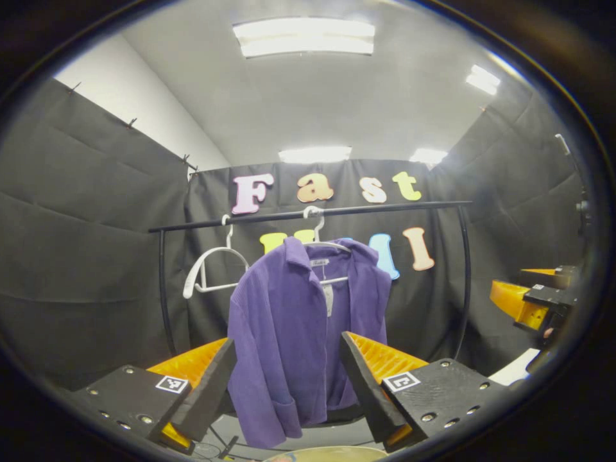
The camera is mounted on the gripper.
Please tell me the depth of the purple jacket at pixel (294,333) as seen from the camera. approx. 0.37 meters
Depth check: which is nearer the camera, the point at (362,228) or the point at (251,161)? the point at (362,228)
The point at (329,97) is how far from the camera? approx. 1.95 meters
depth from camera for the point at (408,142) approx. 2.55 meters
